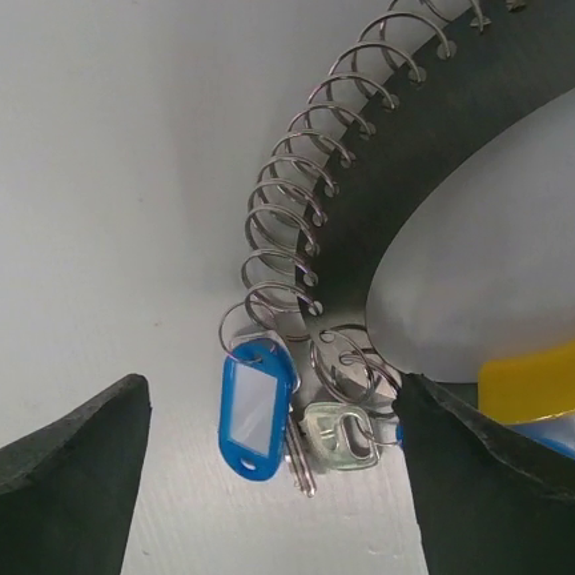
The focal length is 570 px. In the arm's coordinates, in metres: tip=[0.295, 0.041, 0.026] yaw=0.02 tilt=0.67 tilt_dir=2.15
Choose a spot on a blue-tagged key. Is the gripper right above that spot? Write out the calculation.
Blue-tagged key: at (257, 382)
Where the gripper would land: (292, 365)
Error right in the picture: about -0.009 m
Error up in the picture: about -0.006 m
Picture right, in the arm's axes = (cos(yaw), sin(yaw)) = (cos(0.02), sin(0.02)) = (1.000, 0.020)
Picture up, in the arm's axes = (-sin(yaw), cos(yaw)) = (-0.020, 1.000)
Move = error right * picture right + error up * picture up = -0.009 * (1.000, 0.020) + (-0.006) * (-0.020, 1.000) = (-0.009, -0.006) m
Goal = tip + move = (0.295, 0.041) + (-0.009, -0.006) = (0.286, 0.035) m
Length of the move = sqrt((-0.009)^2 + (-0.006)^2) = 0.011 m
Lined up (within 0.02 m)? 0.011 < 0.02, so yes
